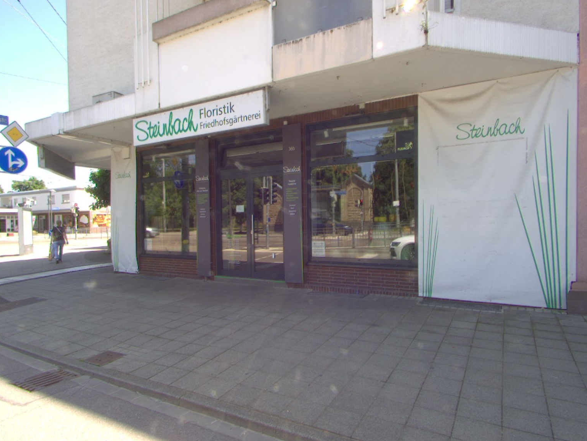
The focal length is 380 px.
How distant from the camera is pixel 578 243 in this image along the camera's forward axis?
5.34 metres

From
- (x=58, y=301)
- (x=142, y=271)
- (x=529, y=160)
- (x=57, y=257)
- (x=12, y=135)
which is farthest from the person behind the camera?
(x=57, y=257)

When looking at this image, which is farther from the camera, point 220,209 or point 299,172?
point 220,209

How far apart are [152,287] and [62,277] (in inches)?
143

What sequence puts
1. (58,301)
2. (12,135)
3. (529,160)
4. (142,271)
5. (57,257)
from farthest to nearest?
(57,257) → (142,271) → (12,135) → (58,301) → (529,160)

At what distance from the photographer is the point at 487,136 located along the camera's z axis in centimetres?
591

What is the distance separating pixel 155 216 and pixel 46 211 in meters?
66.7

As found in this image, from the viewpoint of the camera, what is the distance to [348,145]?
928cm

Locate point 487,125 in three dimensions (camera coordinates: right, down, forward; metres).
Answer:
(2.94, -1.39, 5.90)

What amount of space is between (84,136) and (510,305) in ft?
30.0

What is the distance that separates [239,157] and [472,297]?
607 centimetres

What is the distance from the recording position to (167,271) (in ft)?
30.3

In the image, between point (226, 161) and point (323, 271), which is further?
point (226, 161)

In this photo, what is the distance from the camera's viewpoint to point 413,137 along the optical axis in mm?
6477

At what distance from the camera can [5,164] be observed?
8020 mm

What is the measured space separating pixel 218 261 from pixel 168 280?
1309 mm

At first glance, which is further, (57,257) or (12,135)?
(57,257)

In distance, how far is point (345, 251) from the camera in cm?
730

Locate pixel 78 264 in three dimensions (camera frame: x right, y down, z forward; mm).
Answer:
(-7475, 1459, 12801)

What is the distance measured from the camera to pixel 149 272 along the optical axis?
31.1ft

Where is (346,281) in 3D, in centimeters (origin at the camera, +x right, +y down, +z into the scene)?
(97, 108, 700)

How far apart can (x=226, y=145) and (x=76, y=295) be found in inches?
176

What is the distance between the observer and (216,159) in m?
8.54
